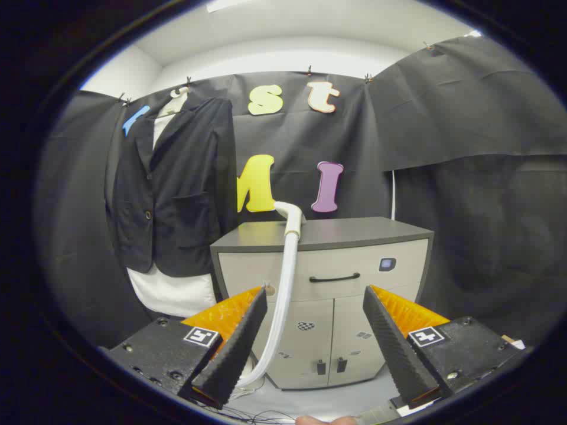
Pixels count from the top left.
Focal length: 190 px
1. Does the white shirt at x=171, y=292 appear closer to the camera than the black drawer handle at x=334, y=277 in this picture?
no
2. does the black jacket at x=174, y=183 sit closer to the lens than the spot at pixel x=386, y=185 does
yes
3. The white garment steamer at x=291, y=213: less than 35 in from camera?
yes
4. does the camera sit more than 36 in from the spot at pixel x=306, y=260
no
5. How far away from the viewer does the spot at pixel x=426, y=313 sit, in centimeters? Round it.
Its depth is about 7 cm.
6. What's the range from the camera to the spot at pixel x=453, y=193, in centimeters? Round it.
52 cm or so.
